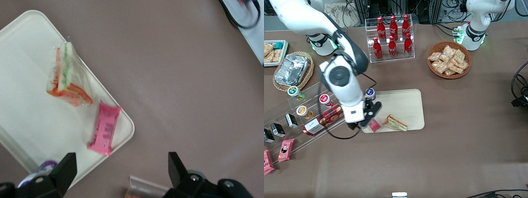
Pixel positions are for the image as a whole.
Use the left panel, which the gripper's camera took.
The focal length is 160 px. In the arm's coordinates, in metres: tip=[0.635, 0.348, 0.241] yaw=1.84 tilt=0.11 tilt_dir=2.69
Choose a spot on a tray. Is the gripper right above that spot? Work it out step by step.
Tray: pixel (24, 82)
Going straight down, the gripper lands at: (123, 116)
Gap right in the image ≈ -0.234 m
Gap up in the image ≈ 0.087 m
Image right, in the arm's axes = (cos(yaw), sin(yaw)) = (cos(1.84), sin(1.84)) = (-0.266, 0.964)
Image up, in the arm's axes = (-sin(yaw), cos(yaw)) = (-0.964, -0.266)
Move = gap right × image right + gap up × image up = -0.234 × (-0.266, 0.964) + 0.087 × (-0.964, -0.266) = (-0.022, -0.249) m
New position = tip + move = (0.635, 0.348) + (-0.022, -0.249) = (0.613, 0.099) m
Distance to move = √((-0.022)² + (-0.249)²) = 0.250 m
Lined up (within 0.02 m)? 0.250 ≥ 0.02, so no
